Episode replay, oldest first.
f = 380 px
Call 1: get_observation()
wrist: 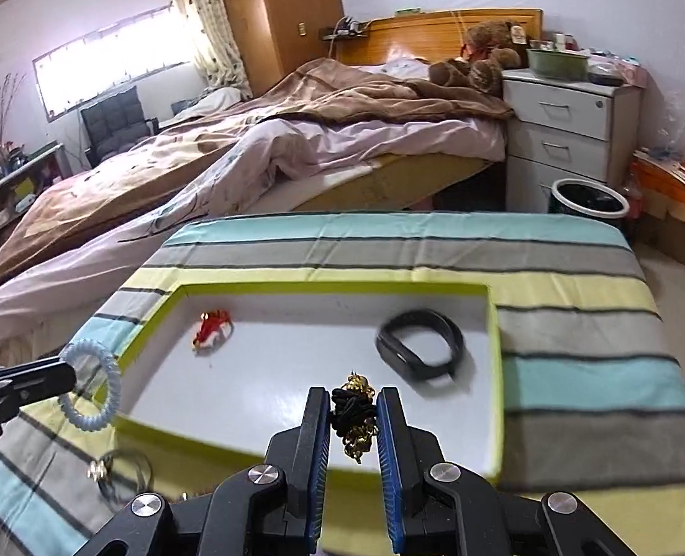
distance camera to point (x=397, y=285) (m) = 0.29
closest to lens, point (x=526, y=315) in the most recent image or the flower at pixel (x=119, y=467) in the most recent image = flower at pixel (x=119, y=467) in the most recent image
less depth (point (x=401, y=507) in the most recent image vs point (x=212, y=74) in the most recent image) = point (x=401, y=507) in the most recent image
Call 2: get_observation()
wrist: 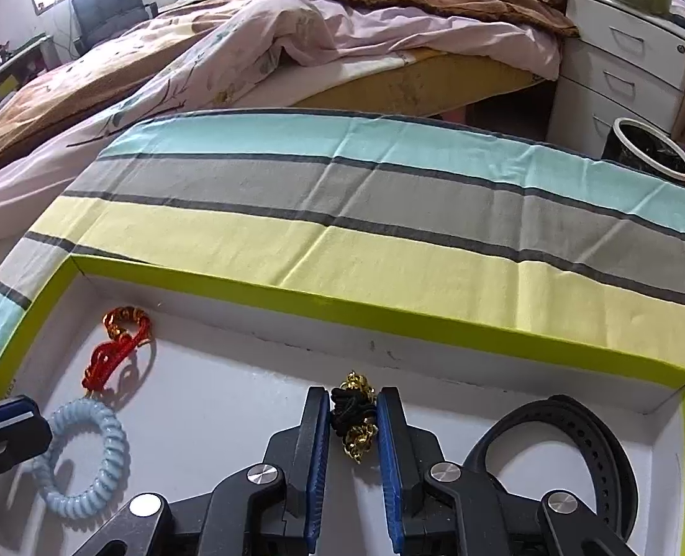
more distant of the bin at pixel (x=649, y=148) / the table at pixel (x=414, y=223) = bin
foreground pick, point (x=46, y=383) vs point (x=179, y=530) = point (x=179, y=530)
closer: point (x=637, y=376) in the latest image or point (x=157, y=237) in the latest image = point (x=637, y=376) in the latest image
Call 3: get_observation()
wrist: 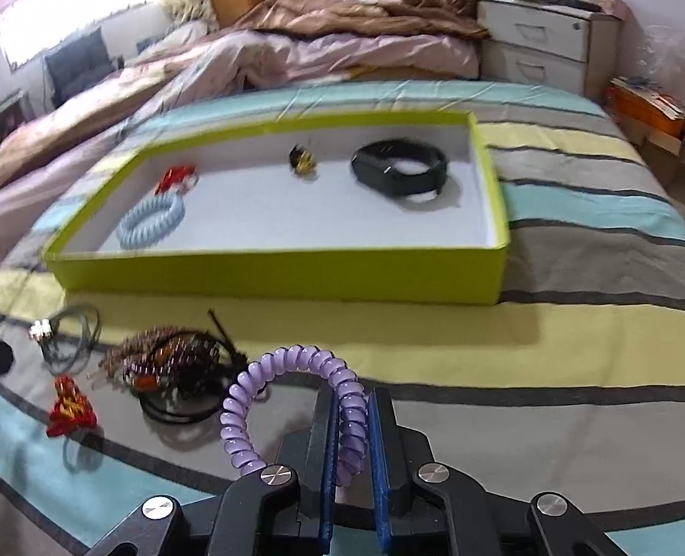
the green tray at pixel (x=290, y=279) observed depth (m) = 0.17
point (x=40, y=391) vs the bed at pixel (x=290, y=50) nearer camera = point (x=40, y=391)
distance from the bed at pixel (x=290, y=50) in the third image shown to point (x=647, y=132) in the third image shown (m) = 1.18
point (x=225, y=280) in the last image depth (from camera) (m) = 0.18
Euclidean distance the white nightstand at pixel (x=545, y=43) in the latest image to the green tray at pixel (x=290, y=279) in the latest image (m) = 1.21
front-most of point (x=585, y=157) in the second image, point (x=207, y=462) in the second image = point (x=207, y=462) in the second image
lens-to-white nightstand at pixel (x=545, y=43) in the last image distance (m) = 0.89
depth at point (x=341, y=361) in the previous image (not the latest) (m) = 0.14
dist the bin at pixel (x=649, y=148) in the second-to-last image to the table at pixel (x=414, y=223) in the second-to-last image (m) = 0.97
